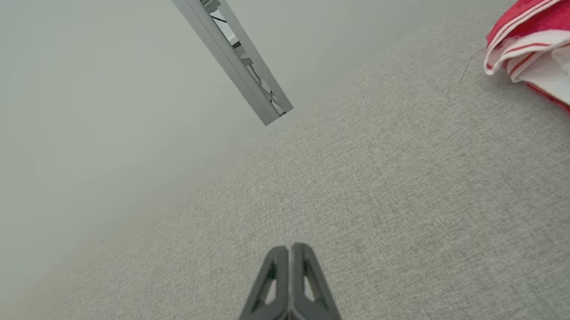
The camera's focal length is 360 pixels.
Question: Distance from camera: which is greater, the surface at (x=352, y=45) or the surface at (x=437, y=132)?
Answer: the surface at (x=352, y=45)

Question: What's the length of the vector from the surface at (x=265, y=182) to the surface at (x=157, y=244) (centimetres)?
Answer: They're about 12.3cm apart.

Question: hey which is further back, the surface at (x=157, y=244) or the surface at (x=210, y=307)
Answer: I think the surface at (x=157, y=244).

Question: what's the real distance the surface at (x=352, y=45) to the surface at (x=210, y=307)
Use centimetres.
Answer: About 54.3cm.

Question: what depth is the surface at (x=330, y=249) at
Use centimetres.
Answer: Maybe 20.9cm.

